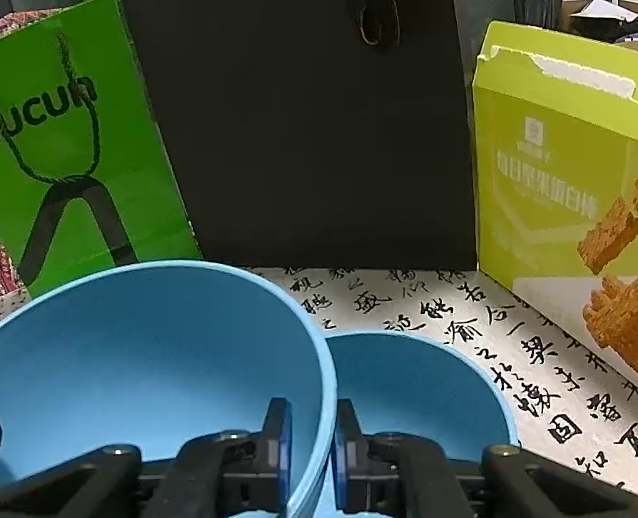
Depth to the surface at (580,183), please. -> 0.280 m
Compute the depth of the surface at (57,390) in camera coordinates. -> 0.187 m
Let me know how far beyond the surface at (128,474) the surface at (552,453) sits along the viewing direction. -> 0.186 m
what is distance of the surface at (161,227) to the camera -> 0.478 m
Given the surface at (493,167) and the surface at (262,171), return the one farther from the camera. -> The surface at (262,171)
how far away is the surface at (161,227) from the surface at (57,390) -> 0.306 m
